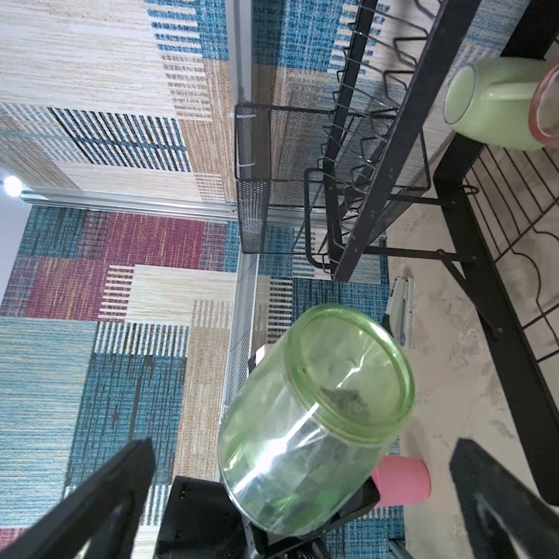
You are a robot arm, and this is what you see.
Please estimate how far the pale green mug at (490, 94) lies ahead of the gripper tips along its pointing axis. [mm] No need to be exact.
293
For alignment with the pale green mug at (490, 94), would you move the gripper left or right?
right
Vertically, in the gripper's view, how far is the pale green mug at (490, 94) from the jaws' center line? [mm] No need to be exact. Positive means down.
-100
